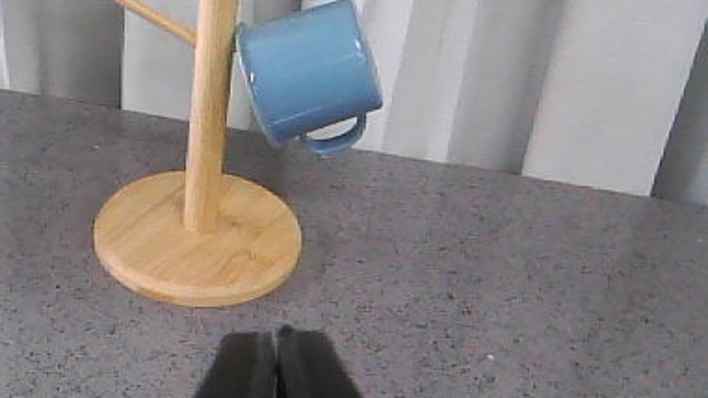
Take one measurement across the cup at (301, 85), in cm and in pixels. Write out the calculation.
Real span ≈ 6.9 cm
Edges: (251, 99), (375, 65)
Span in pixels = √((375 - 251)² + (99 - 65)²) = 129 px
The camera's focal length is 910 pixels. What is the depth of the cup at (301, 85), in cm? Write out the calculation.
Depth = focal length · real span / span in pixels = 910 · 6.9 / 129 = 48.7 cm
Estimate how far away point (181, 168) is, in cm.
66.0
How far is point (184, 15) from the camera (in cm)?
66.9
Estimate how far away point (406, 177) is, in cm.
68.0
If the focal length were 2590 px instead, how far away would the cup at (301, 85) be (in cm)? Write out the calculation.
Depth = focal length · real span / span in pixels = 2590 · 6.9 / 129 = 138.5 cm
